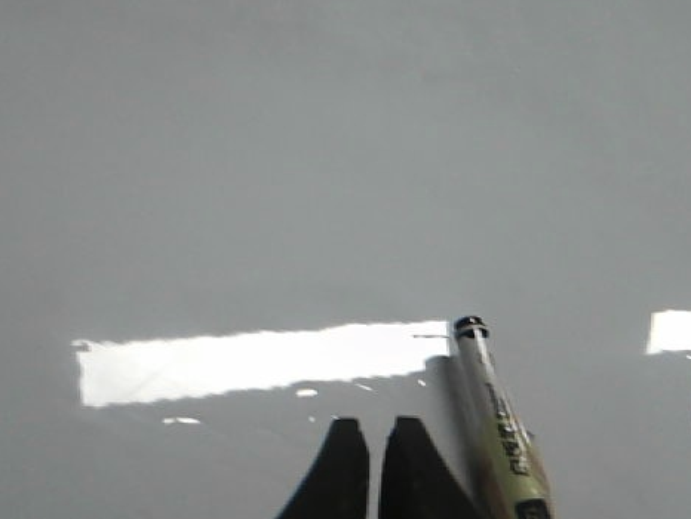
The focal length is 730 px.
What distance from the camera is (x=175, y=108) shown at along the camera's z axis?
0.367 meters

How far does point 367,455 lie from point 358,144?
1.021ft

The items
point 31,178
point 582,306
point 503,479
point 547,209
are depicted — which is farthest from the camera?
point 547,209

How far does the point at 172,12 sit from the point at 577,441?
304 millimetres

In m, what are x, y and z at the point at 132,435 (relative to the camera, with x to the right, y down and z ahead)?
(-0.077, 0.063, 0.269)

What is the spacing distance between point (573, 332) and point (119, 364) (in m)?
0.219

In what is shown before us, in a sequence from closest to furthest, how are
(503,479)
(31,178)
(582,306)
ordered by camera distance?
(503,479) → (31,178) → (582,306)

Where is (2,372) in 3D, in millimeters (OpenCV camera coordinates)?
(-121, 40, 267)

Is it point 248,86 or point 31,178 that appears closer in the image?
point 31,178

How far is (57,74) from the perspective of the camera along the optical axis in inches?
13.89

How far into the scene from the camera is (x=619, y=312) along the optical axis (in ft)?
1.272

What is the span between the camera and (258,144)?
37.2cm

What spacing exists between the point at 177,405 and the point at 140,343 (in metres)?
0.030

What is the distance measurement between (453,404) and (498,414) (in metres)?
0.031

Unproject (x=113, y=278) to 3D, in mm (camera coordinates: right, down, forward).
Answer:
(-94, 8, 303)

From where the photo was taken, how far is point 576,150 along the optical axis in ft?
1.503

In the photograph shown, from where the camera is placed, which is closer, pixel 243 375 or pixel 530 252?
pixel 243 375

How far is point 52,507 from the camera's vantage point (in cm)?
24.7

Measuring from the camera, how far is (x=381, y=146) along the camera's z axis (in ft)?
1.316

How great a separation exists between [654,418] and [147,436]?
23.8 centimetres

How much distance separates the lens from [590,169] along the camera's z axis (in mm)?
452

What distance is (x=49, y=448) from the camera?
258mm

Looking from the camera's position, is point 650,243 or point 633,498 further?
point 650,243
